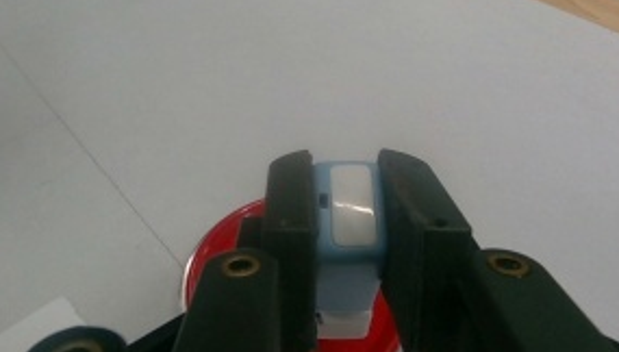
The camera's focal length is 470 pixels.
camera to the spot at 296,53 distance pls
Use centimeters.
27.5 centimeters

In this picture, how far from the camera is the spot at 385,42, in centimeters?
28.4 centimeters

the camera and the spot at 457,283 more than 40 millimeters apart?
yes

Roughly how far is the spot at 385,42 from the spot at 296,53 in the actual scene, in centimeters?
5.5 centimeters

